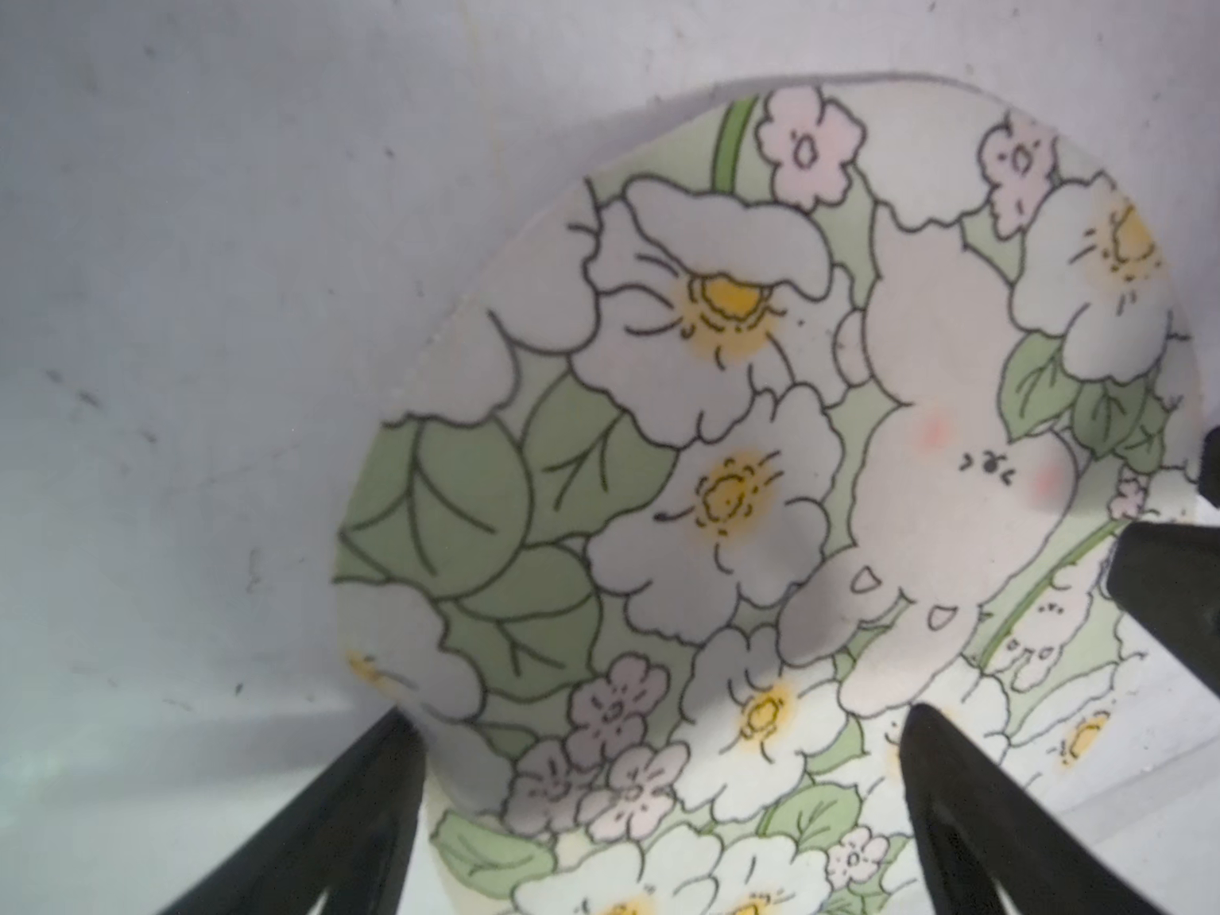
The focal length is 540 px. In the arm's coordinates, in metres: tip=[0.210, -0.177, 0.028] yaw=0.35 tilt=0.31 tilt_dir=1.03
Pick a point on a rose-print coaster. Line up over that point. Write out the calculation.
Rose-print coaster: pixel (792, 420)
Spot straight below the gripper: (671, 720)
Gap right in the image ≈ 0.021 m
Gap up in the image ≈ 0.052 m
Image right, in the arm's axes = (cos(yaw), sin(yaw)) = (cos(0.35), sin(0.35)) = (0.939, 0.343)
Image up, in the arm's axes = (-sin(yaw), cos(yaw)) = (-0.343, 0.939)
Move = gap right * image right + gap up * image up = 0.021 * (0.939, 0.343) + 0.052 * (-0.343, 0.939) = (0.002, 0.056) m
Target = tip + move = (0.210, -0.177) + (0.002, 0.056) = (0.212, -0.121) m
Length of the move = sqrt(0.002^2 + 0.056^2) = 0.056 m
Lined up before the move (within 0.02 m)? 0.056 >= 0.02, so no
